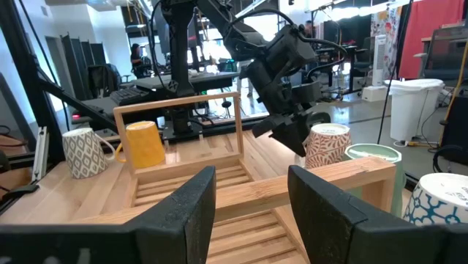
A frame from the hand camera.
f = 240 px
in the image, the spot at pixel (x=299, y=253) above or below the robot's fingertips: Below.
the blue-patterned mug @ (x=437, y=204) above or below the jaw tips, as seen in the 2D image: Below.
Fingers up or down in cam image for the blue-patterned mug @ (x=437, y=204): Down.
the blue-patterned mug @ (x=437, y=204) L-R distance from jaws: Right 17.7 centimetres.
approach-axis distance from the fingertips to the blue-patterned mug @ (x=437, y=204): 8.2 centimetres.
